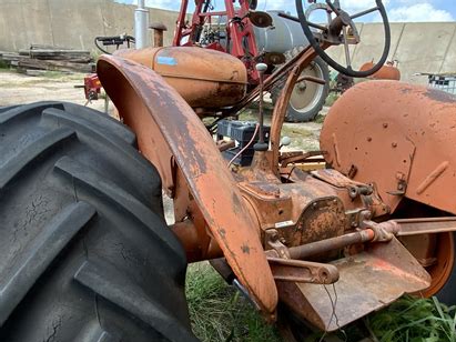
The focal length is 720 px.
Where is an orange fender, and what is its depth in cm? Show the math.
Location: (194, 162)
Endpoints: (108, 56), (276, 302)
Apparent span = sqrt((276 - 108)^2 + (302 - 56)^2) = 298 px
Actual span: about 93.9 cm
Distance from the camera = focal length * actual span / apparent span = 720 * 93.9 / 298 = 226.9 cm
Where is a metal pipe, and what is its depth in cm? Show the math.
Location: (331, 244)
Endpoints: (290, 254), (374, 233)
Apparent span = sqrt((374 - 290)^2 + (254 - 233)^2) = 87 px
Actual span: about 30.3 cm
Distance from the camera = focal length * actual span / apparent span = 720 * 30.3 / 87 = 250.8 cm
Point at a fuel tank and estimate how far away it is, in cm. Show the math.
Location: (195, 73)
Endpoints: (114, 52), (245, 90)
Apparent span = sqrt((245 - 114)^2 + (90 - 52)^2) = 136 px
Actual span: about 58.1 cm
Distance from the camera = focal length * actual span / apparent span = 720 * 58.1 / 136 = 307.6 cm
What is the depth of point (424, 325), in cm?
279.5
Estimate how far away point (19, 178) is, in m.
2.130
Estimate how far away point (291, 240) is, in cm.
256.1
